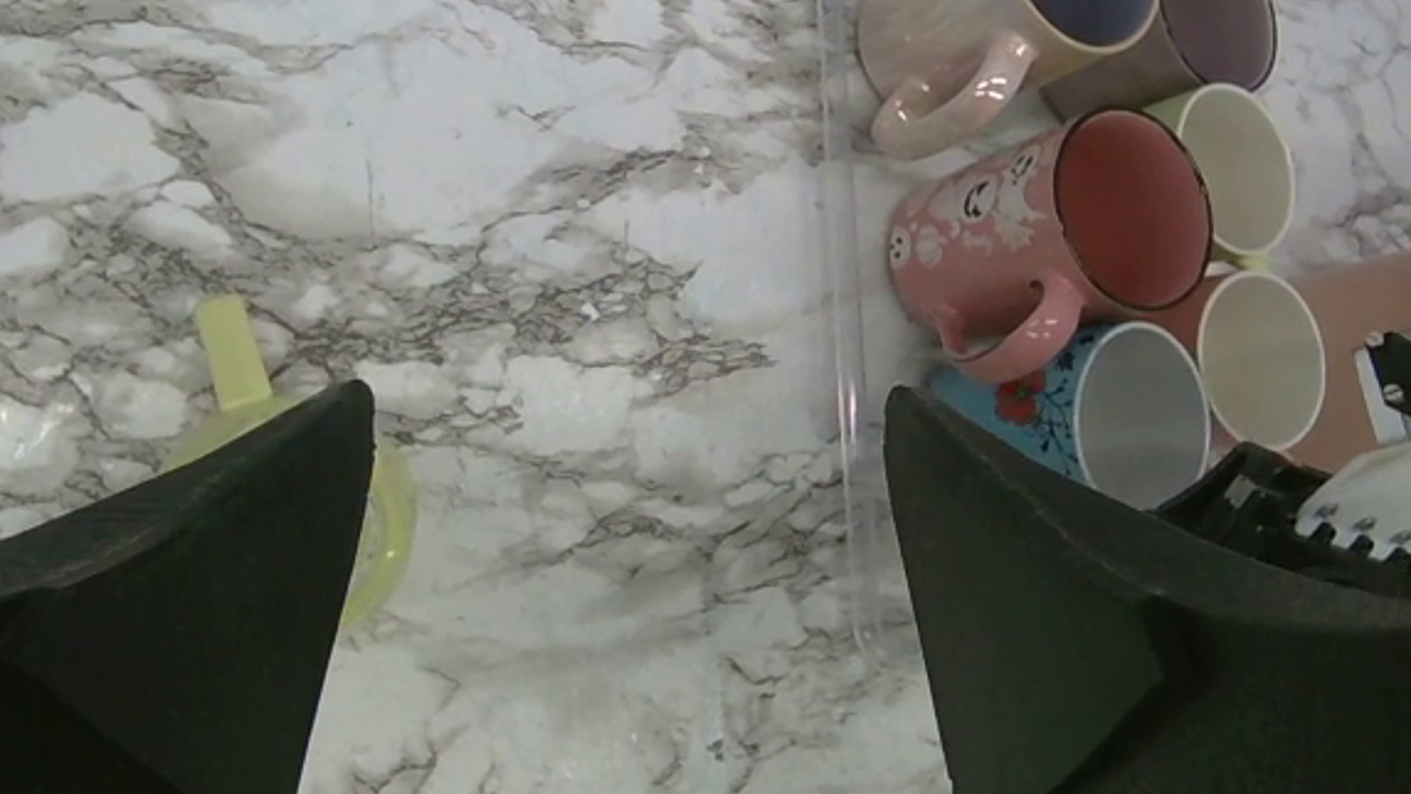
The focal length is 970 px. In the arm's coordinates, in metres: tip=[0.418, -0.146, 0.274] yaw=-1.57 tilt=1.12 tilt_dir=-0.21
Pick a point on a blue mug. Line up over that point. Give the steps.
Blue mug: pixel (1116, 415)
Where the gripper would land: (394, 453)
Error right in the picture ≈ 0.278 m
Error up in the picture ≈ 0.017 m
Picture right, in the arm's axes = (cos(yaw), sin(yaw)) = (cos(-1.57), sin(-1.57)) = (0.001, -1.000)
Picture up, in the arm's axes = (-sin(yaw), cos(yaw)) = (1.000, 0.001)
Move = error right × picture right + error up × picture up = 0.278 × (0.001, -1.000) + 0.017 × (1.000, 0.001) = (0.017, -0.278) m
Goal = tip + move = (0.418, -0.146) + (0.017, -0.278) = (0.435, -0.424) m
Distance to move = √(0.017² + (-0.278)²) = 0.279 m
Already lined up (within 0.02 m)? 0.279 ≥ 0.02, so no
